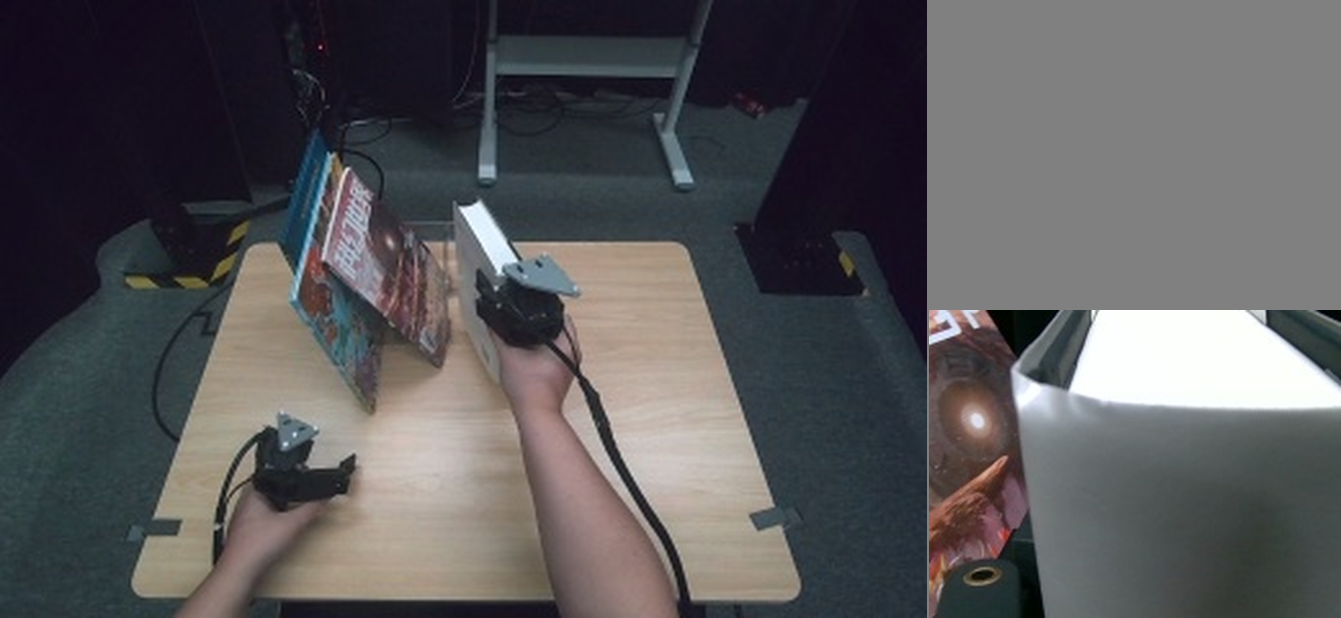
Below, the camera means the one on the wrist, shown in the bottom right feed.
how far away is point <982, 349> from the white book at <1208, 541>
No need to be exact.
Answer:
Approximately 27 cm
Checking: how far is the white book at <1208, 541> from my camera right now? No need to be exact.
Answer:
Approximately 5 cm
How far away does point <982, 349> sit from the point where this was shot? No need to be exact.
Answer:
Approximately 28 cm
At what distance from the camera does point <1003, 452> appear? No need to be exact.
Answer:
Approximately 27 cm
Checking: how far is point <1009, 390> from point <1228, 511>? No need to be exact.
Answer:
Approximately 27 cm
Give me the direct distance from point <989, 440> to point <990, 515>. No need to be exact.
Answer:
Approximately 5 cm
What depth would a depth sensor at the camera report for point <990, 515>? No need to be exact.
Answer:
Approximately 25 cm
